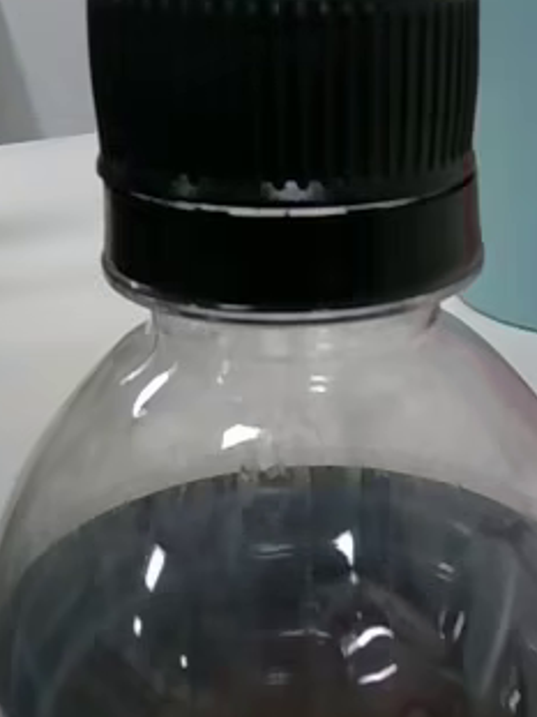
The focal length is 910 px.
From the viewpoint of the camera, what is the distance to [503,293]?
1.603 ft

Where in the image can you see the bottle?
(307, 667)

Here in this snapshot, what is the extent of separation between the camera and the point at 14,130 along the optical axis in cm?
167.5

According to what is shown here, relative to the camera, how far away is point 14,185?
0.804 m

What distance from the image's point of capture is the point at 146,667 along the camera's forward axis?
0.087 metres

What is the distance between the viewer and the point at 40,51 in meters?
1.479

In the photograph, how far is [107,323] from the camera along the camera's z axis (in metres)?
0.509

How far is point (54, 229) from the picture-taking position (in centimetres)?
67.8

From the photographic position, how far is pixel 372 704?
0.083 m
